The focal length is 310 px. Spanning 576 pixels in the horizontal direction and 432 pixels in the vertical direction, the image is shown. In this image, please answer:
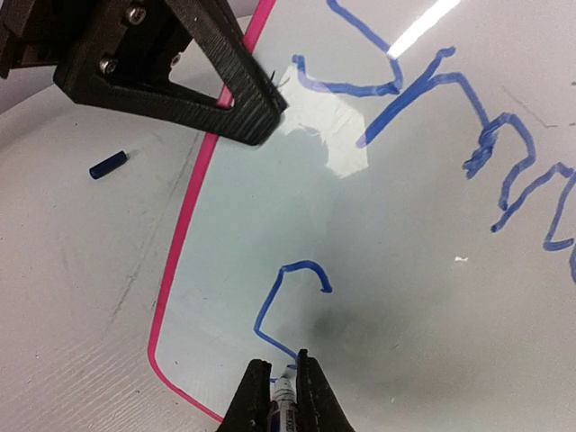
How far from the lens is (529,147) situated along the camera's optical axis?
0.267ft

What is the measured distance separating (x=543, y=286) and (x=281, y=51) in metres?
0.137

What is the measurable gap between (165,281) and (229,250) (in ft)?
0.157

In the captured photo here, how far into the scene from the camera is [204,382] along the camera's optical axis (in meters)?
0.171

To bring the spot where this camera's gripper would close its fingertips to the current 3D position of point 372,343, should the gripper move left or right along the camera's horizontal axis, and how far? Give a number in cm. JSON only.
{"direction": "right", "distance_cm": 3.7}

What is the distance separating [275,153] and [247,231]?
35mm

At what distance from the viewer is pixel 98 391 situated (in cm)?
18.2

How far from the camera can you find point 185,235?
0.458ft

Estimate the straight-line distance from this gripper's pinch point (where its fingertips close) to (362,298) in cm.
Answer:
4.4

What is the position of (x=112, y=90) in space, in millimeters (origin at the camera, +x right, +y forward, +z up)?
(-62, 96, 47)

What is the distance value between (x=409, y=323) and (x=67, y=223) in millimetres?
296

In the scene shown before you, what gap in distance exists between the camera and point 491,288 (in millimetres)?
99

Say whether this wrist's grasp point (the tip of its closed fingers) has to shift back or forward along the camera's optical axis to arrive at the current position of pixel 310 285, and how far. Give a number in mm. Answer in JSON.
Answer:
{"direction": "forward", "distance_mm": 31}

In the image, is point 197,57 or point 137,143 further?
point 197,57

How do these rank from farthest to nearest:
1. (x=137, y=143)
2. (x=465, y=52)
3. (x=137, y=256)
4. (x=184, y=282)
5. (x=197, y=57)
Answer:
(x=197, y=57)
(x=137, y=143)
(x=137, y=256)
(x=184, y=282)
(x=465, y=52)

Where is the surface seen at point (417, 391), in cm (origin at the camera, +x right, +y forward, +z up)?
(6.5, 12.3, -8.4)

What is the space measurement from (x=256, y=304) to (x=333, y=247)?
4.7 cm

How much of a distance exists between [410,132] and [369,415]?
0.457ft

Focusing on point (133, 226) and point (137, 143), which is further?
point (137, 143)

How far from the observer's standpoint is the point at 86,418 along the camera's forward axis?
168 millimetres

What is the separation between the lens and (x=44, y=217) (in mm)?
250

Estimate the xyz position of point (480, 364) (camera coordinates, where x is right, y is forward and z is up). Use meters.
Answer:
(0.089, 0.108, -0.066)

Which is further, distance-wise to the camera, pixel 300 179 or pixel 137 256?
pixel 137 256

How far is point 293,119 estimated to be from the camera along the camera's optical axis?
0.354 feet

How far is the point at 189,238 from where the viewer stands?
5.49 inches

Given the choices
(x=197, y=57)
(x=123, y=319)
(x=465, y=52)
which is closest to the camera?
(x=465, y=52)

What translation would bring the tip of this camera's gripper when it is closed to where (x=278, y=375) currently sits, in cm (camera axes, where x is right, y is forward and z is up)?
(-0.4, 5.3, -3.1)
